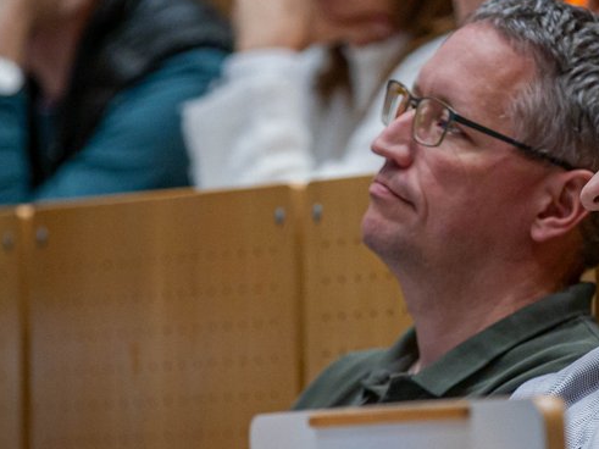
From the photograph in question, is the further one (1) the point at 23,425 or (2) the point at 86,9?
(2) the point at 86,9

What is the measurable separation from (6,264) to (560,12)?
139cm

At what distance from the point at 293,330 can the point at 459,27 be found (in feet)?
1.94

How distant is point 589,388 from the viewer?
419 cm

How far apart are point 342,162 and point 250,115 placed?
0.53 ft

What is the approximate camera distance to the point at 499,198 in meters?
4.64

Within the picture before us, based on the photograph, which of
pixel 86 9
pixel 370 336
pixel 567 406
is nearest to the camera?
pixel 567 406

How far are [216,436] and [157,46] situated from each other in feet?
4.13

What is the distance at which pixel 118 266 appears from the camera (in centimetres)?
566

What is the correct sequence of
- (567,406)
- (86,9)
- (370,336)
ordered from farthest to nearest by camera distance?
1. (86,9)
2. (370,336)
3. (567,406)

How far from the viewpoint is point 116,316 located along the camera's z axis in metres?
5.67

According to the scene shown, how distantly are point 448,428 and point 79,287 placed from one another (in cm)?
262

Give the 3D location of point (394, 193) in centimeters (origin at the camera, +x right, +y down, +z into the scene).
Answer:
(11, -4, 469)

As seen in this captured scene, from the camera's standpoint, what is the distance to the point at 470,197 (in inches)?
182

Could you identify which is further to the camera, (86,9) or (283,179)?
(86,9)

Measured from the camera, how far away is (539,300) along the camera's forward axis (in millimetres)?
4580

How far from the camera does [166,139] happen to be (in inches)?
248

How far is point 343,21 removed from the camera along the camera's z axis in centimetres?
614

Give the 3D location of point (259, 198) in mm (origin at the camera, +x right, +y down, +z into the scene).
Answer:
(-54, -35, 5433)

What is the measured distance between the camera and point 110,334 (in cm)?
567

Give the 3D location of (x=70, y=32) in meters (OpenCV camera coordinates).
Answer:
(-0.39, -0.32, 6.88)

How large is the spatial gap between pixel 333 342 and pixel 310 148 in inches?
34.8
